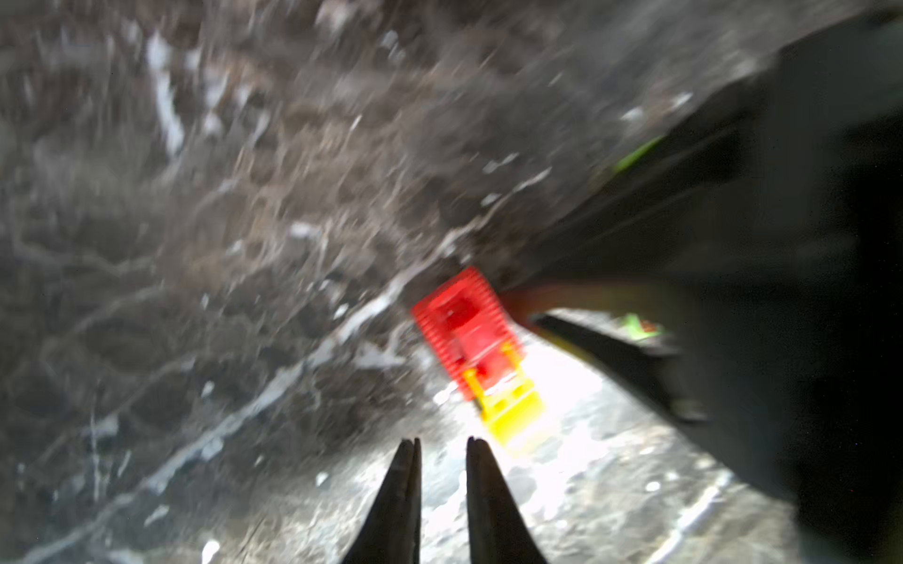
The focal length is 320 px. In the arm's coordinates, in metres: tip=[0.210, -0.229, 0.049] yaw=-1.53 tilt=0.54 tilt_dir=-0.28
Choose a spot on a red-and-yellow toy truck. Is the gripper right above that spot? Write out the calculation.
Red-and-yellow toy truck: pixel (477, 351)
Where the gripper would land: (427, 406)
Gap right in the image ≈ 0.018 m
Gap up in the image ≈ 0.023 m
Image right, in the arm's axes = (cos(yaw), sin(yaw)) = (cos(-1.53), sin(-1.53)) = (0.041, -0.999)
Image up, in the arm's axes = (-sin(yaw), cos(yaw)) = (0.999, 0.041)
Move = gap right × image right + gap up × image up = 0.018 × (0.041, -0.999) + 0.023 × (0.999, 0.041) = (0.024, -0.017) m
New position = tip + move = (0.210, -0.229) + (0.024, -0.017) = (0.234, -0.246) m
Distance to move = √(0.024² + (-0.017)²) = 0.029 m
Lined up (within 0.02 m)? 0.029 ≥ 0.02, so no
